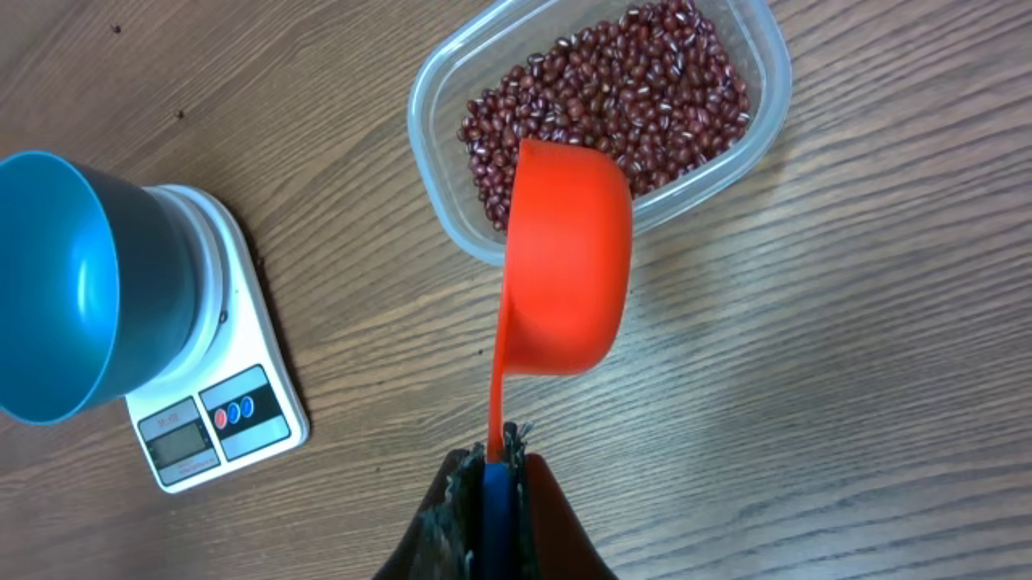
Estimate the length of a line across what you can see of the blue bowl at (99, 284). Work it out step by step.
True size ≈ 13.5 cm
Edge pixels: (99, 173), (99, 403)
Size in the image = 403 − 173 = 230 px
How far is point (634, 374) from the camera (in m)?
0.285
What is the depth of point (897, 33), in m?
0.241
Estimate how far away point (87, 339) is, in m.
0.383
